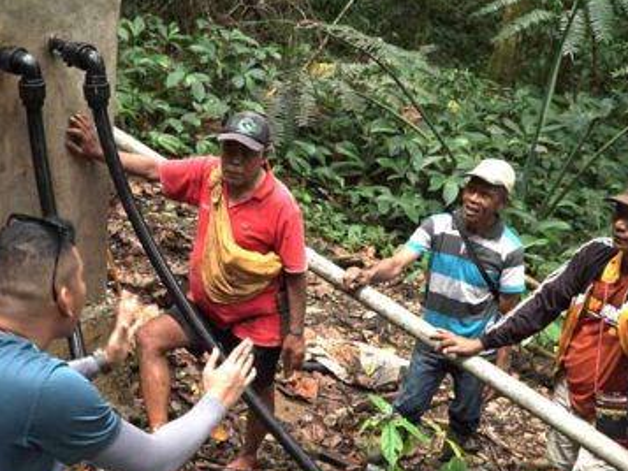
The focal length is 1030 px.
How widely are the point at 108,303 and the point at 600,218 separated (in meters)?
5.03

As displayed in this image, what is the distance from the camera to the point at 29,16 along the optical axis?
15.7 feet

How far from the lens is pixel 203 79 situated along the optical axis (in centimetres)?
885

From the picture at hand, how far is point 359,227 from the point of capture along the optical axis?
840 centimetres

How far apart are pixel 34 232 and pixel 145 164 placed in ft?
6.78

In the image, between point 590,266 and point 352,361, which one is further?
point 352,361

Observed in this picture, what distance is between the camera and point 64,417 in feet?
9.24

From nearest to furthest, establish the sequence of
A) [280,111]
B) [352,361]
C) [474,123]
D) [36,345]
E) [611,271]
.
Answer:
[36,345], [611,271], [352,361], [280,111], [474,123]

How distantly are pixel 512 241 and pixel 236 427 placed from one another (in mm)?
1814

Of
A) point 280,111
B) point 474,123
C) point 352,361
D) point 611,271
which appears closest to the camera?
point 611,271

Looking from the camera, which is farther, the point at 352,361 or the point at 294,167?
the point at 294,167

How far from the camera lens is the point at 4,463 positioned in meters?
2.87

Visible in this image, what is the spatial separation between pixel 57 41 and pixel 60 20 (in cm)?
12

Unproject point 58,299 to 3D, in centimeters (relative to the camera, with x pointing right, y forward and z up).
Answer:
(-76, 302, -19)

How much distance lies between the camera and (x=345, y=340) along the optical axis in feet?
22.5

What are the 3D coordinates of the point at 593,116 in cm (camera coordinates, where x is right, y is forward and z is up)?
(255, 979, 108)

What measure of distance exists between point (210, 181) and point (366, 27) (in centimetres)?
890

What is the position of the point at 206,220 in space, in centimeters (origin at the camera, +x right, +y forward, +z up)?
(-49, 471, 7)

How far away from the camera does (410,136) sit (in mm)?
9373

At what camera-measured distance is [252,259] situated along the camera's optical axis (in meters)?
4.55

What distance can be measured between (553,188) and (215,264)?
4992 mm

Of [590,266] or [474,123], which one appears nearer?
[590,266]

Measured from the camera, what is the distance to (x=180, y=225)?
7.45 m
